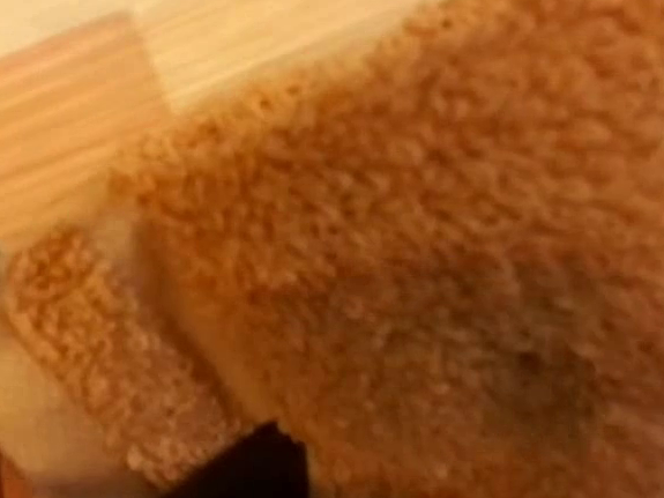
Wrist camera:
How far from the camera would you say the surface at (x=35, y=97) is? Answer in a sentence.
From the lens, the surface at (x=35, y=97) is about 0.136 m away.
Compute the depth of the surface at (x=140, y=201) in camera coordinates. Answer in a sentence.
The picture puts the surface at (x=140, y=201) at a depth of 0.130 m.
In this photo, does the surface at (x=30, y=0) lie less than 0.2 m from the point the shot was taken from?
Yep.
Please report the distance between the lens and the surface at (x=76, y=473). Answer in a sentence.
The distance between the lens and the surface at (x=76, y=473) is 0.130 m.
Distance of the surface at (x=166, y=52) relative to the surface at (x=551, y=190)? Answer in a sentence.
distance from the surface at (x=551, y=190) to the surface at (x=166, y=52) is roughly 0.062 m
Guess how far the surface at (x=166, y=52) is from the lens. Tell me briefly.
The scene depth at the surface at (x=166, y=52) is 0.133 m.
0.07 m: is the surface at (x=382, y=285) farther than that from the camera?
Yep.
